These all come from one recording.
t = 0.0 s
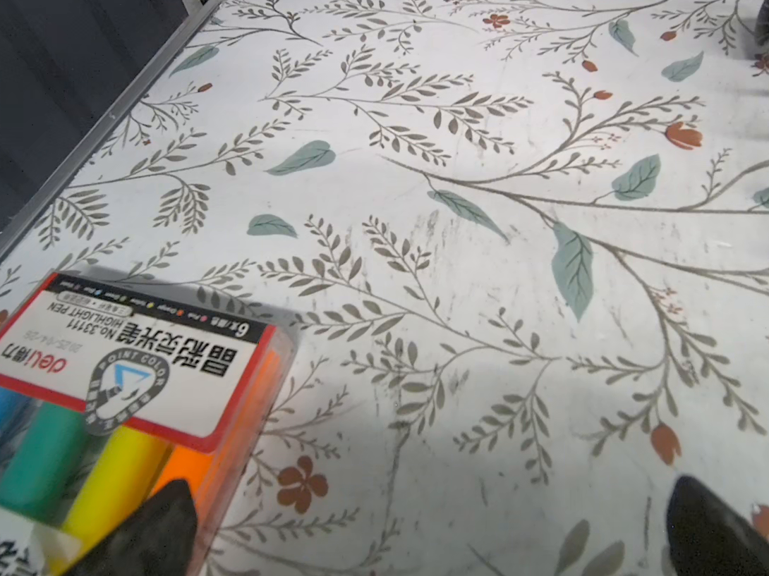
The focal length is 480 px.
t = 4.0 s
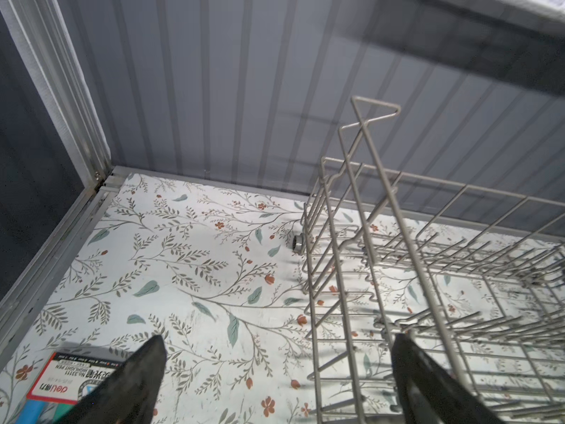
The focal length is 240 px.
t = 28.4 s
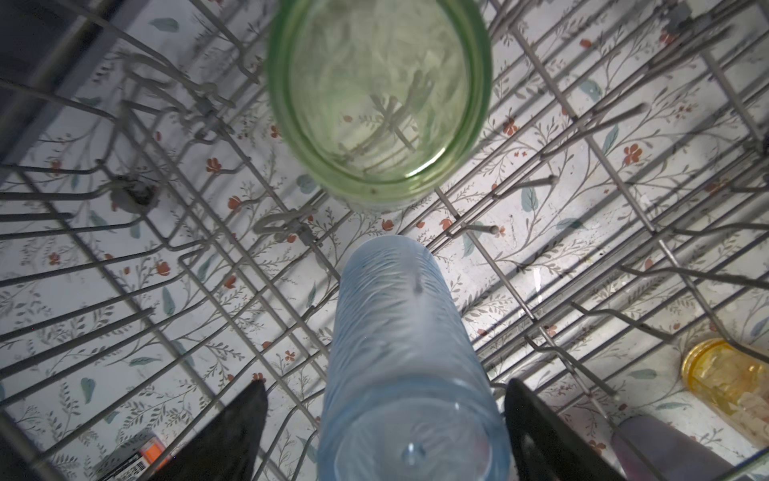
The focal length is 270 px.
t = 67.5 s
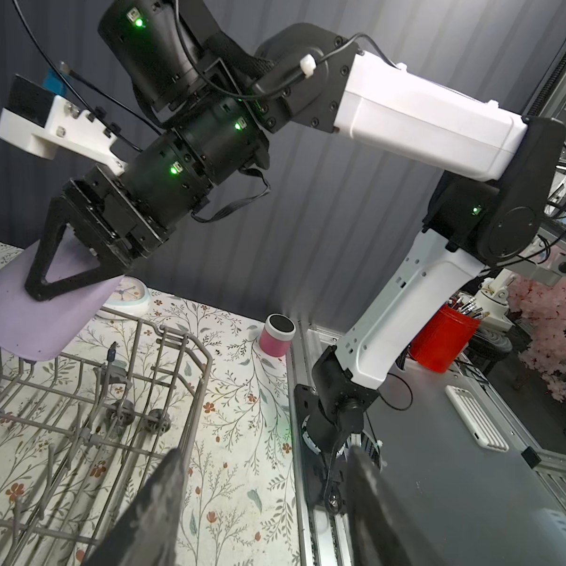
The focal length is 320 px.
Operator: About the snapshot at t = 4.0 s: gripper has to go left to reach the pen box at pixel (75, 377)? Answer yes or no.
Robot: Yes
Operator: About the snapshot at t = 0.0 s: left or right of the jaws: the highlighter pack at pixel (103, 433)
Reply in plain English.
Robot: My answer: left.
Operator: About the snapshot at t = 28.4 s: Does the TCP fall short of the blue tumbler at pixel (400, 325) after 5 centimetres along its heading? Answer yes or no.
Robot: No
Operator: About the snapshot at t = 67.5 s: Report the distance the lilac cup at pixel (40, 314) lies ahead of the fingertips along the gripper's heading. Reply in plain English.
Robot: Roughly 14.8 centimetres.
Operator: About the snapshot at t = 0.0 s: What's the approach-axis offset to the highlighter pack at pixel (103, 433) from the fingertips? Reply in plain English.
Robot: 3.8 centimetres forward.
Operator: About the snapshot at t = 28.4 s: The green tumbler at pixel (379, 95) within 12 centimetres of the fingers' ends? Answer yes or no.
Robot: Yes
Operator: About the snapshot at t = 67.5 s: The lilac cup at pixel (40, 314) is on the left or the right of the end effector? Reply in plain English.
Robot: Confirmed: left.
